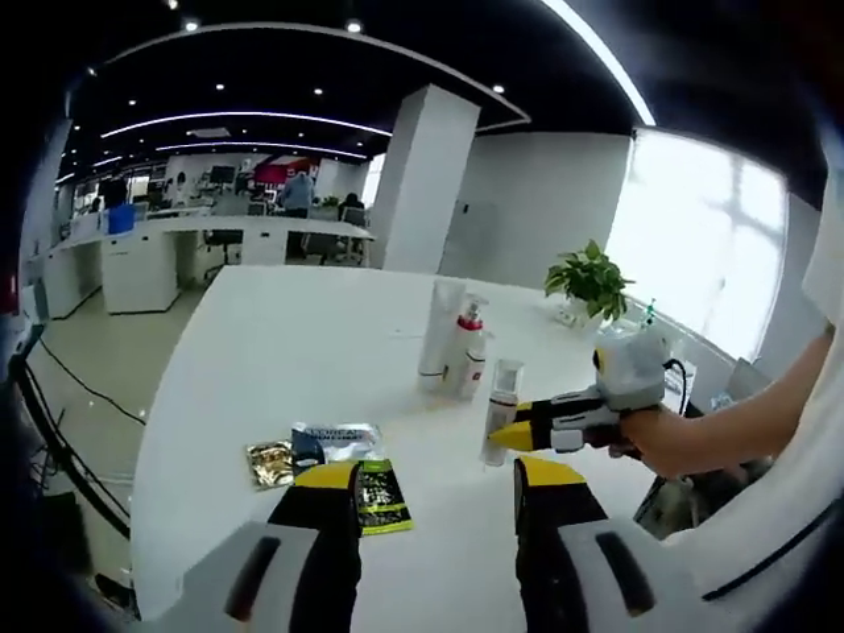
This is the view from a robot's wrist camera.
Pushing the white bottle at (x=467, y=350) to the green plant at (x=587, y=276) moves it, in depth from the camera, farther
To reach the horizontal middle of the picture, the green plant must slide left.
